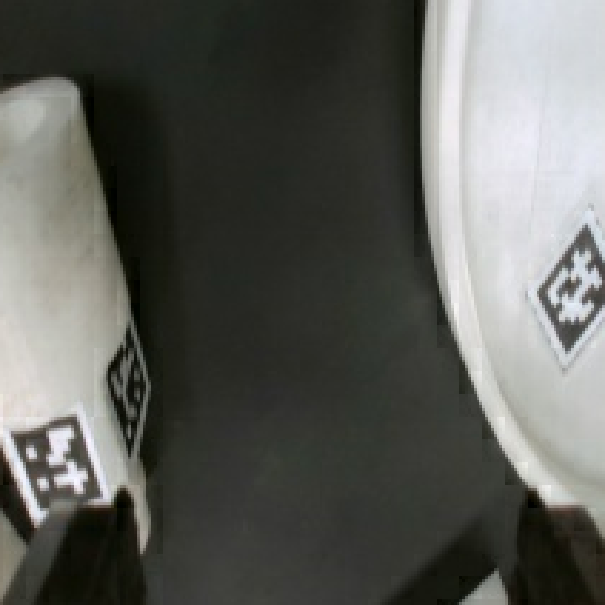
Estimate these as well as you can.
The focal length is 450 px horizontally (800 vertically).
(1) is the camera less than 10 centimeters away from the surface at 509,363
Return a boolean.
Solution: False
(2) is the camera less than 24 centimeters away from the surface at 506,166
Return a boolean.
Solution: True
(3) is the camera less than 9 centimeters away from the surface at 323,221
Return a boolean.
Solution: False
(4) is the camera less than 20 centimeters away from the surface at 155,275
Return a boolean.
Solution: True
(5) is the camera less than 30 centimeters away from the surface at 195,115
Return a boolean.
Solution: True
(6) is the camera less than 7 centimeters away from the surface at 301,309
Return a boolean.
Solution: False
